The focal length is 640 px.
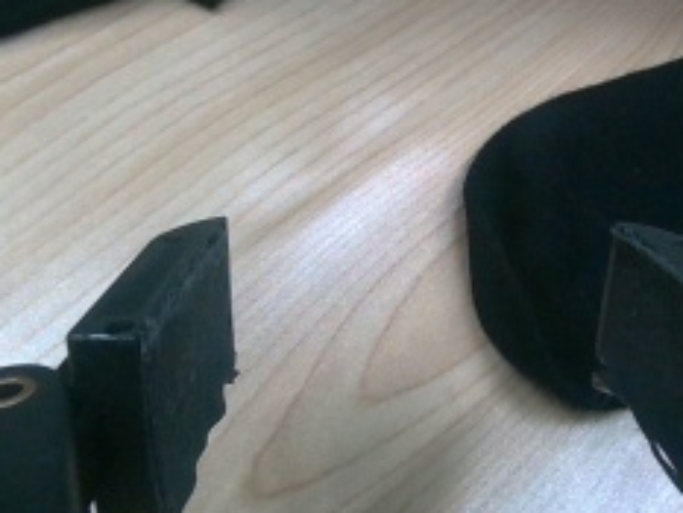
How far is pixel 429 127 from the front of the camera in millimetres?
169

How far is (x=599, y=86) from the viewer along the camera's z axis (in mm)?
182

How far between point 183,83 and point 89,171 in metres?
0.035

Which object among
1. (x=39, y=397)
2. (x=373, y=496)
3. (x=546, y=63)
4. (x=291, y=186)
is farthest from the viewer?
(x=546, y=63)

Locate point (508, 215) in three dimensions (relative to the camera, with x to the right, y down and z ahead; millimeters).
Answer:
(40, -10, 151)

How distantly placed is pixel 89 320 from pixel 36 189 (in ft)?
0.293

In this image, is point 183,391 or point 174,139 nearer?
point 183,391

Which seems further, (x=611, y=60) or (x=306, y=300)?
(x=611, y=60)

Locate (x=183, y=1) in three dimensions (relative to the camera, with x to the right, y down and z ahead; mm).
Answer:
(-46, -74, 184)

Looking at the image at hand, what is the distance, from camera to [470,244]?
5.90 inches

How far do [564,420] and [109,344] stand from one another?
9.9cm

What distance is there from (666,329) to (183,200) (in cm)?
10.7

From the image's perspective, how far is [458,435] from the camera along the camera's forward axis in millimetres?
128

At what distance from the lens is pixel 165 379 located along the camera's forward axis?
0.074m

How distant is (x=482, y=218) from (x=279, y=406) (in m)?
0.064

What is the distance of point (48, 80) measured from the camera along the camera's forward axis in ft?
0.537

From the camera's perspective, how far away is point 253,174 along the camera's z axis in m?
0.155

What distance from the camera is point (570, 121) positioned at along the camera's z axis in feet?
0.562

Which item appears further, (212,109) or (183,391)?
(212,109)

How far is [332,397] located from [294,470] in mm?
16

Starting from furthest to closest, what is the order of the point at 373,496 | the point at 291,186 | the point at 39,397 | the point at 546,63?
the point at 546,63, the point at 291,186, the point at 373,496, the point at 39,397

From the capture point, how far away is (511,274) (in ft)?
0.462

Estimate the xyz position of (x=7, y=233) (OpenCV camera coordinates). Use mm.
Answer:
(-73, -5, 141)
